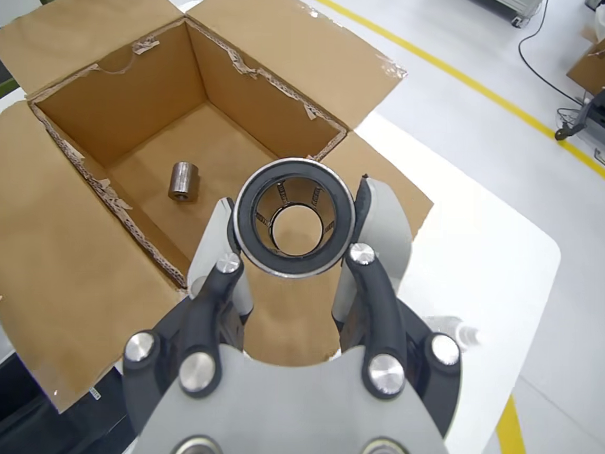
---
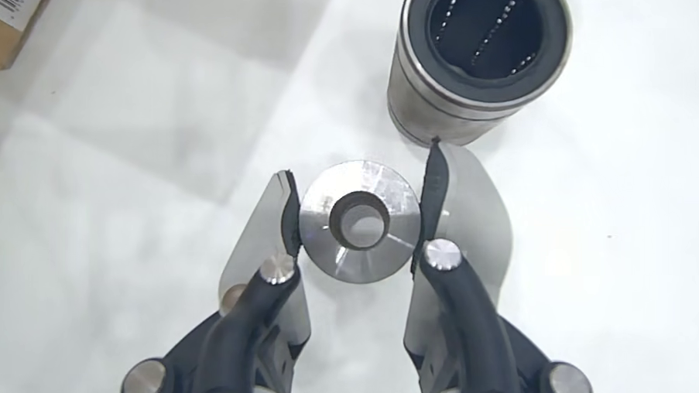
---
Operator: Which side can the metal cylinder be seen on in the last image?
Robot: right
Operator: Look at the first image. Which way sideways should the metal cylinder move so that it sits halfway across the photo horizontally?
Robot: right
